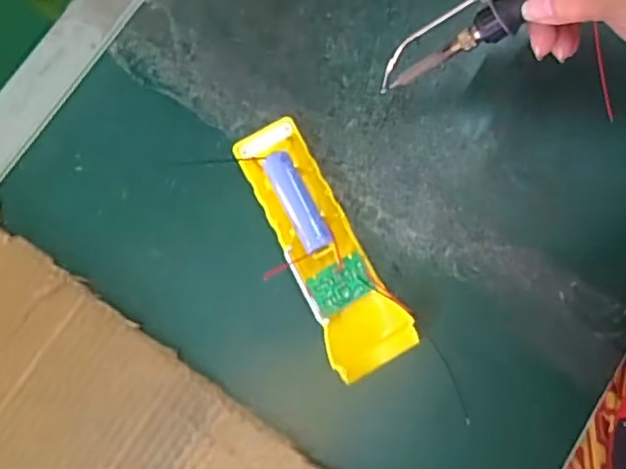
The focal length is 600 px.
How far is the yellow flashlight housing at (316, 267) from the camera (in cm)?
36.8
